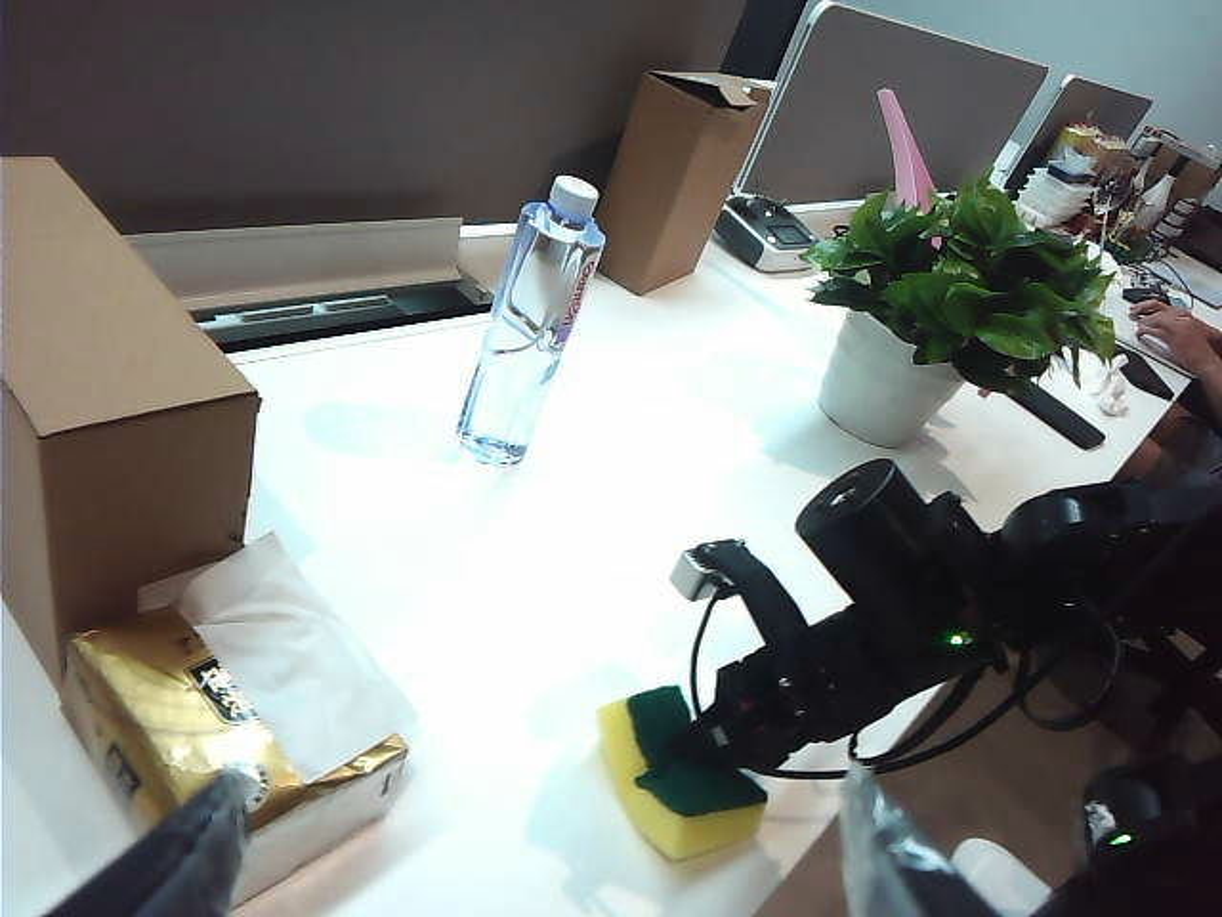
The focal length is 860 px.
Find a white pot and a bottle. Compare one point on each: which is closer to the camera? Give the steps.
White pot: pixel (879, 386), depth ≈ 91.6 cm
Bottle: pixel (529, 325), depth ≈ 63.2 cm
Compare the depths: 63.2 < 91.6
Closer to the camera: bottle
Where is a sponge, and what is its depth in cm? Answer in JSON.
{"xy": [682, 784], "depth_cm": 49.0}
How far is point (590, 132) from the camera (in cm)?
102.5
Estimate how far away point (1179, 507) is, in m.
0.406
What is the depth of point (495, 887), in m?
0.439
